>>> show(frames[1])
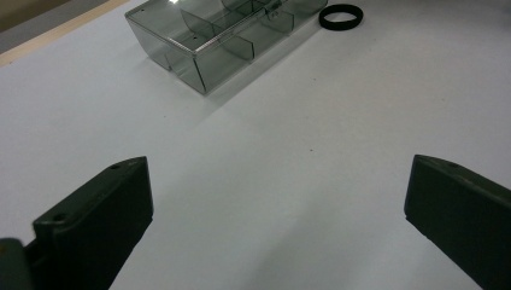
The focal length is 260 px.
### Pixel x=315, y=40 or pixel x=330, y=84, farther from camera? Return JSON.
{"value": "pixel x=315, y=40"}

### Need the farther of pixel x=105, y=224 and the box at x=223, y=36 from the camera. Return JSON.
{"value": "box at x=223, y=36"}

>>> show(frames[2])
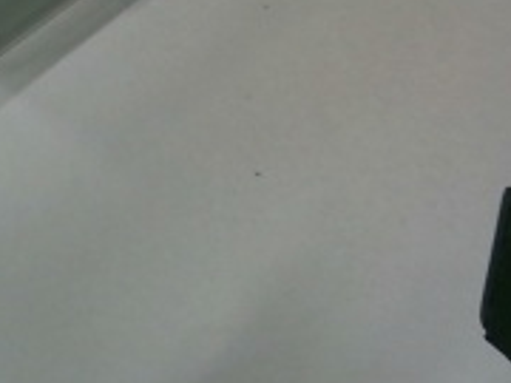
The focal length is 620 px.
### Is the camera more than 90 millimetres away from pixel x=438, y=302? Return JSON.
{"value": true}

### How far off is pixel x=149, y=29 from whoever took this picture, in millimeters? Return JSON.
{"value_mm": 237}

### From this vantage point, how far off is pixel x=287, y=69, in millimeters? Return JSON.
{"value_mm": 226}

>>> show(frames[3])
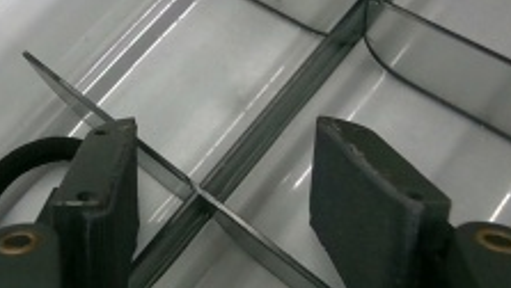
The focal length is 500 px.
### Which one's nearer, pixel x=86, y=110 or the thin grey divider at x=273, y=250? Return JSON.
{"value": "thin grey divider at x=273, y=250"}

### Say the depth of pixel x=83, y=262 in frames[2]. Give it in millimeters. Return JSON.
{"value_mm": 182}

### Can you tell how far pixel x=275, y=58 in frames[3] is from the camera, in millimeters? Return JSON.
{"value_mm": 139}

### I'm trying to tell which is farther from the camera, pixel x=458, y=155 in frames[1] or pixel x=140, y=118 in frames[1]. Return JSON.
{"value": "pixel x=140, y=118 in frames[1]"}

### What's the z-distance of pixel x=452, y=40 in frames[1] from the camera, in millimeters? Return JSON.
{"value_mm": 249}

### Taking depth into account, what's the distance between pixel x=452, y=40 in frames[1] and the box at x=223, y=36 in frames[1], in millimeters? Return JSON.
{"value_mm": 219}

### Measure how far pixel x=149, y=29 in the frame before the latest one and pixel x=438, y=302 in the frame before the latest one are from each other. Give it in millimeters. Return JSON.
{"value_mm": 141}

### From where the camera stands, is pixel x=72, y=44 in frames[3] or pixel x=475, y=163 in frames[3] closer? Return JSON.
{"value": "pixel x=475, y=163 in frames[3]"}

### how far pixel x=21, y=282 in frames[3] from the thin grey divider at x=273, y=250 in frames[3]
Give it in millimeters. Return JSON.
{"value_mm": 55}

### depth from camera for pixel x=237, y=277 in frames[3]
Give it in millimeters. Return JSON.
{"value_mm": 116}

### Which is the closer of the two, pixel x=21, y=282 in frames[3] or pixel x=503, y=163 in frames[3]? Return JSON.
{"value": "pixel x=21, y=282 in frames[3]"}

